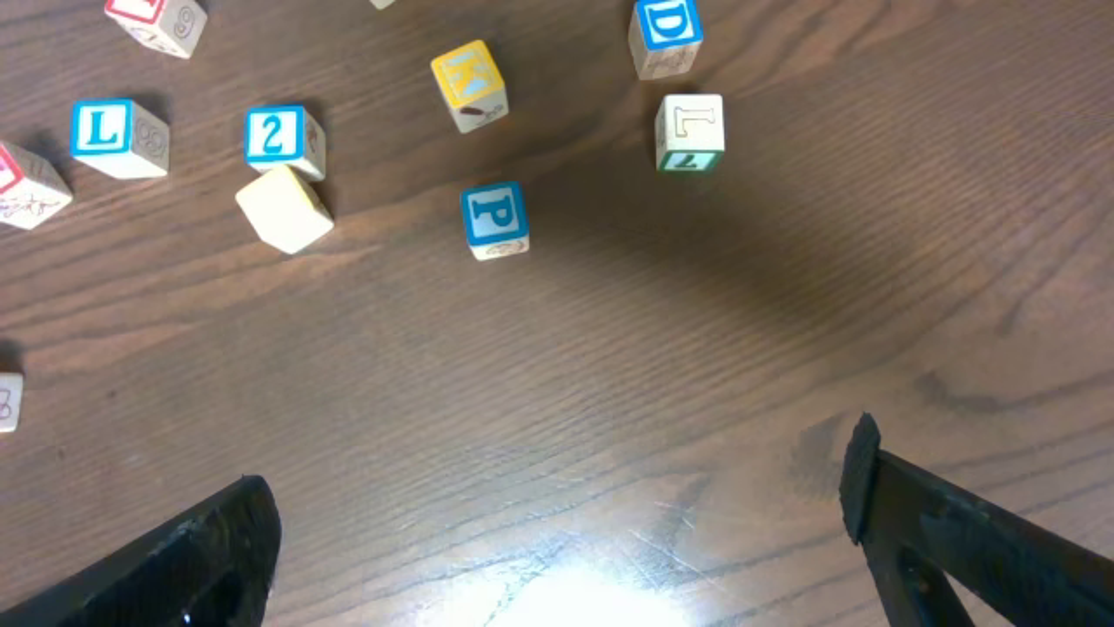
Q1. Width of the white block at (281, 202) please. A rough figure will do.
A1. 3 cm

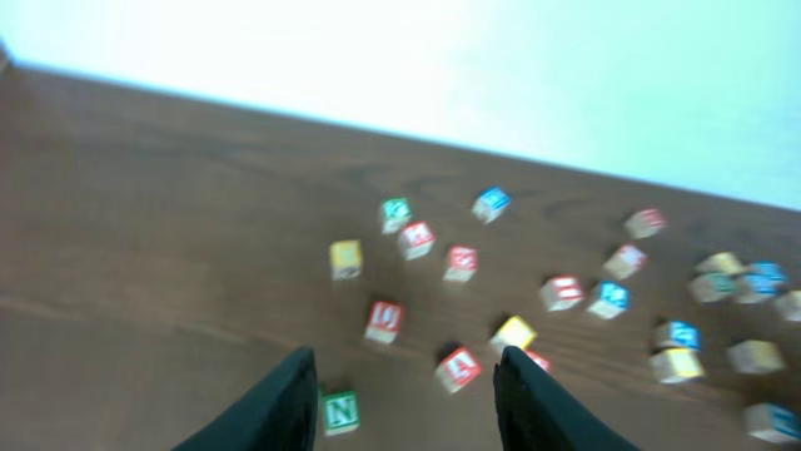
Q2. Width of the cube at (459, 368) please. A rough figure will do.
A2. 4 cm

